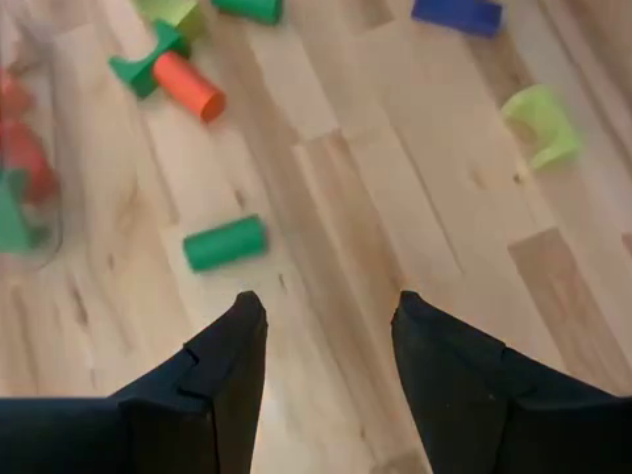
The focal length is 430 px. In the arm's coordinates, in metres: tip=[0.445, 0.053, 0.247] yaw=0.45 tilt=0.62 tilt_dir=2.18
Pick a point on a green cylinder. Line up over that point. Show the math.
Green cylinder: at (224, 242)
Going straight down, the gripper lands at: (337, 344)
Error right in the picture ≈ -0.082 m
Error up in the picture ≈ 0.074 m
Picture right, in the arm's axes = (cos(yaw), sin(yaw)) = (cos(0.45), sin(0.45)) = (0.900, 0.435)
Picture up, in the arm's axes = (-sin(yaw), cos(yaw)) = (-0.435, 0.900)
Move = error right × picture right + error up × picture up = -0.082 × (0.900, 0.435) + 0.074 × (-0.435, 0.900) = (-0.106, 0.031) m
New position = tip + move = (0.445, 0.053) + (-0.106, 0.031) = (0.339, 0.084) m
Distance to move = √((-0.106)² + 0.031²) = 0.110 m
Lined up before the move (within 0.02 m)? 0.110 ≥ 0.02, so no
